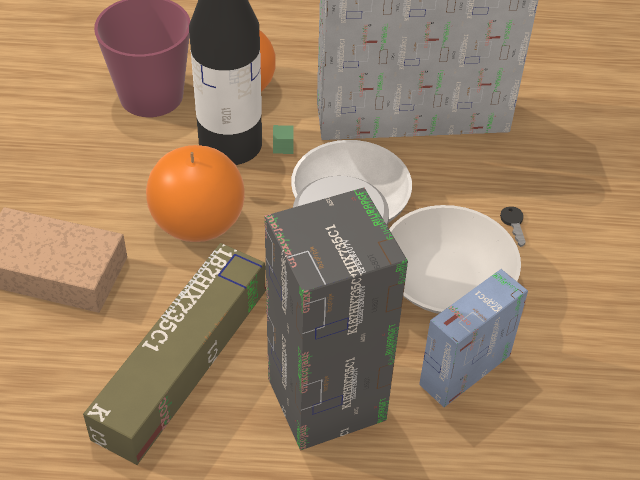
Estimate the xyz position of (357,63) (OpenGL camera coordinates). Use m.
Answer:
(0.033, 0.157, -0.964)

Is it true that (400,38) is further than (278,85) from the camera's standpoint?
No

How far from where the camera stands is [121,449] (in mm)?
798

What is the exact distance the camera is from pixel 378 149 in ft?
3.246

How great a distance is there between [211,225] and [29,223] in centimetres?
15.5

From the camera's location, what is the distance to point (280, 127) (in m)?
1.015

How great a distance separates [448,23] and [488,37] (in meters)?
0.041

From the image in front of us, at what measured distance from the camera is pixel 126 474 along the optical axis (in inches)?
31.49

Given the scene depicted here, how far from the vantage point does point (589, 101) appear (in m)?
1.078

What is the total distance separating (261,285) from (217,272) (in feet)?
0.140

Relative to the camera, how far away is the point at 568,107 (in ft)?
3.515

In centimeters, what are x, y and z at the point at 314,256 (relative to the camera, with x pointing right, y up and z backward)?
(-0.3, -1.0, -68.7)

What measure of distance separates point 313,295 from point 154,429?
0.208 metres

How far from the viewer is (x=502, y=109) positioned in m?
1.021

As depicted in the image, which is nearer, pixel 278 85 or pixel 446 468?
pixel 446 468

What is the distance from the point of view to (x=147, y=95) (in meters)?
1.020

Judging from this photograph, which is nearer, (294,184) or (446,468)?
(446,468)
